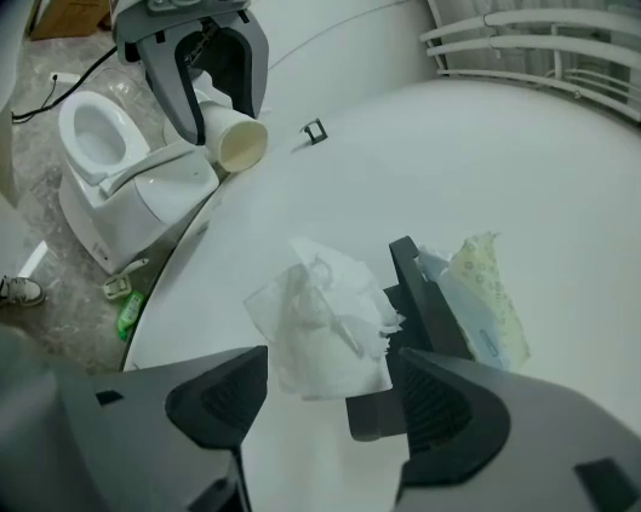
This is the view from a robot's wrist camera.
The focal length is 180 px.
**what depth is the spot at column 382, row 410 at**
about 15.1 cm

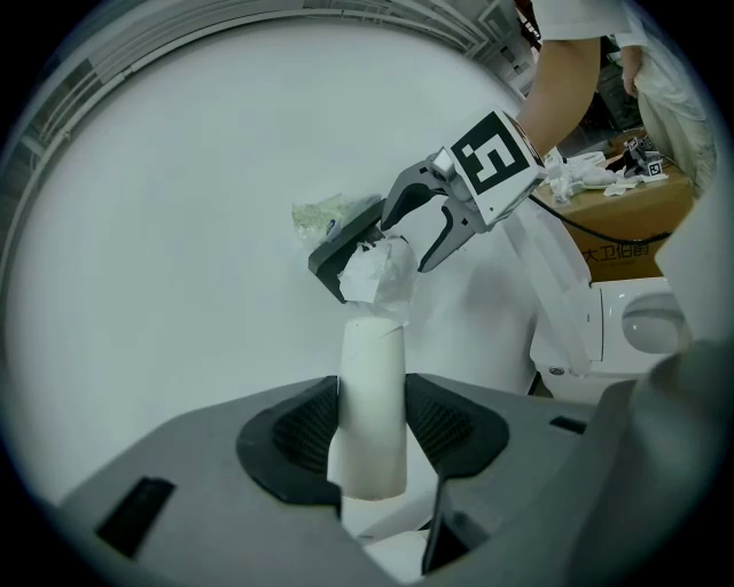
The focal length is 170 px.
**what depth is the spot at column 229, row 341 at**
about 26.4 cm

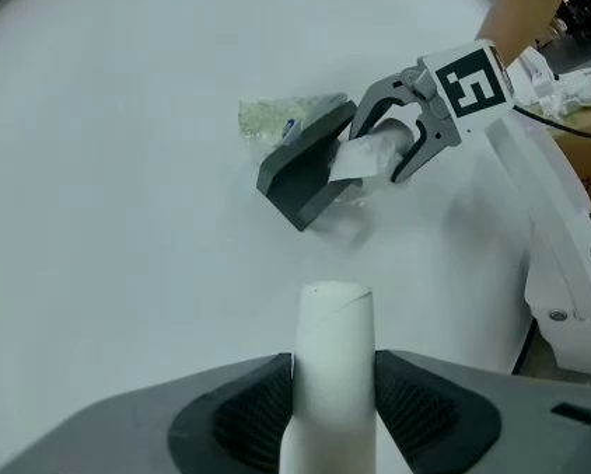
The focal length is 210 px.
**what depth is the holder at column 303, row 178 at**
about 33.9 cm

